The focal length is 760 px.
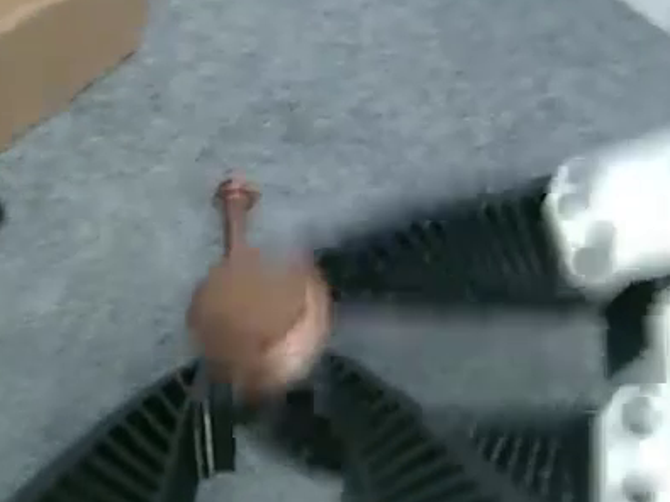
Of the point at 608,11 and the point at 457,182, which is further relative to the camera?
the point at 608,11

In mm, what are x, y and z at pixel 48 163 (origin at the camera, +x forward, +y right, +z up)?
(358, -137, 42)

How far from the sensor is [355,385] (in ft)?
0.387

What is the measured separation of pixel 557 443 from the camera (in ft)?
0.413

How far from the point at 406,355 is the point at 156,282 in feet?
0.388

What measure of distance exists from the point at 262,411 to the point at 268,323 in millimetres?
14

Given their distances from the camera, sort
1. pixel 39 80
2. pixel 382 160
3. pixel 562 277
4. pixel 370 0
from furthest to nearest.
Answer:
pixel 370 0
pixel 382 160
pixel 39 80
pixel 562 277

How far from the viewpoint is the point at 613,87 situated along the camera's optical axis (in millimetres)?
588

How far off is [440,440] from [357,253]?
0.056 meters

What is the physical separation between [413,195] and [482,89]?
138mm

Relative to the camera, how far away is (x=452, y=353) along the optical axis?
14.35 inches

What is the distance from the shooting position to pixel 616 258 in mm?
131

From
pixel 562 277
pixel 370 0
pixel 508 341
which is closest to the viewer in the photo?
pixel 562 277

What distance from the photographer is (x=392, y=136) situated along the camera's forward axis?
0.460m

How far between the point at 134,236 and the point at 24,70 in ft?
0.291

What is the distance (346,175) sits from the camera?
423 millimetres

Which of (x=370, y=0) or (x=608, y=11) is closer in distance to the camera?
(x=370, y=0)

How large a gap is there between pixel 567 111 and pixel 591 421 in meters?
0.456

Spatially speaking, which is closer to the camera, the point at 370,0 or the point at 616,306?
the point at 616,306

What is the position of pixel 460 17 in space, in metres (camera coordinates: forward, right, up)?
(0.585, 0.094, 0.176)

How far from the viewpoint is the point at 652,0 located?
0.693 meters

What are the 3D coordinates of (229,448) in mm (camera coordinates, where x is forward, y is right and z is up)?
(117, -16, -30)

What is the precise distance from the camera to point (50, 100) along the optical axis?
0.371m
